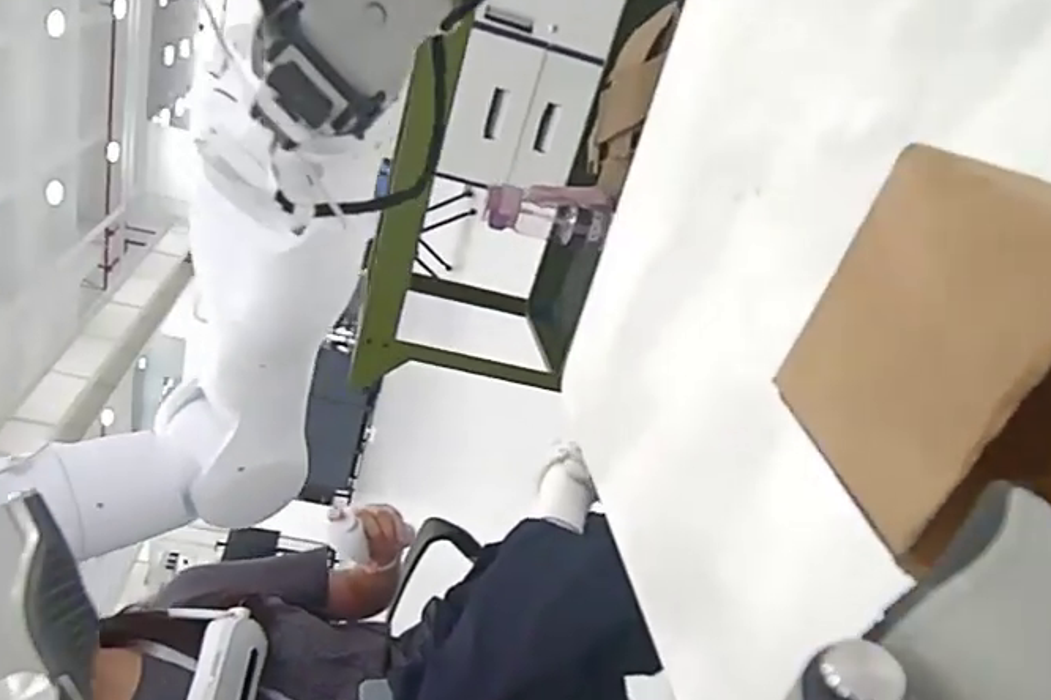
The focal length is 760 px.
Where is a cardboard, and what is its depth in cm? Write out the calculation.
Pixel: (641, 59)
Edges: (598, 179), (652, 16)
Span in pixels = sqrt((652 - 598)^2 + (179 - 16)^2) = 172 px
Physical span ≈ 22.2 cm
Distance from the camera = focal length * physical span / span in pixels = 760 * 22.2 / 172 = 98.1 cm
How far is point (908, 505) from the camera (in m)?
0.181
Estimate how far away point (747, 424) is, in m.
0.406
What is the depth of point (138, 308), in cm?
610.7
